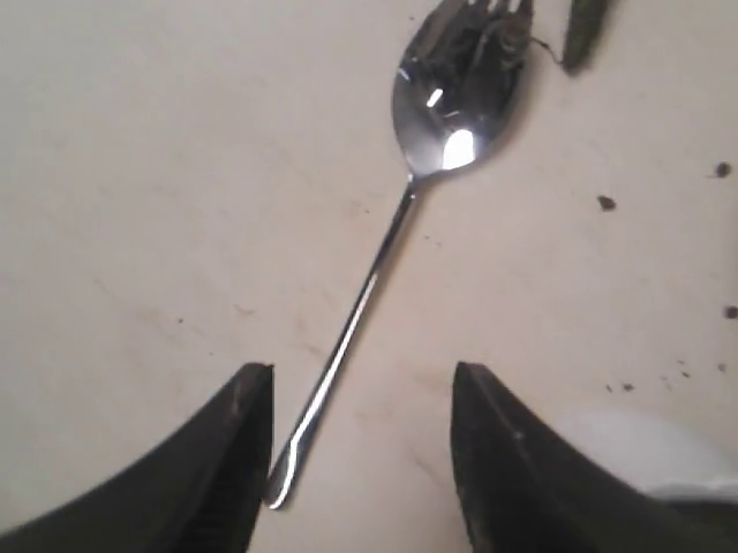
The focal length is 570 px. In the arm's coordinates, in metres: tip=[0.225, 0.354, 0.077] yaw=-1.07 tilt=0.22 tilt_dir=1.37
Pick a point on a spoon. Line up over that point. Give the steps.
Spoon: at (381, 254)
Spot straight below the gripper: (401, 292)
Error right in the picture ~ -0.008 m
Error up in the picture ~ 0.012 m
Picture right, in the arm's axes = (cos(yaw), sin(yaw)) = (cos(-1.07), sin(-1.07)) = (0.480, -0.877)
Picture up, in the arm's axes = (-sin(yaw), cos(yaw)) = (0.877, 0.480)
Move = error right * picture right + error up * picture up = -0.008 * (0.480, -0.877) + 0.012 * (0.877, 0.480) = (0.007, 0.013) m
Target = tip + move = (0.225, 0.354) + (0.007, 0.013) = (0.232, 0.367) m
Distance to move = sqrt(0.007**2 + 0.013**2) = 0.015 m
Already lined up (within 0.02 m)? 0.015 < 0.02, so yes
